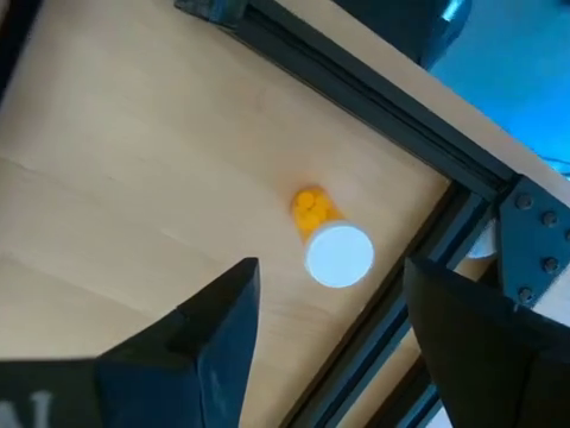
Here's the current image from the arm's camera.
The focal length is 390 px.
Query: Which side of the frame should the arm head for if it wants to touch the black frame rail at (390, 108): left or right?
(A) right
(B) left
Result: (A) right
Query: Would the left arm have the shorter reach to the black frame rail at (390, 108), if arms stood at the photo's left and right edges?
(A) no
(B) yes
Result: (A) no
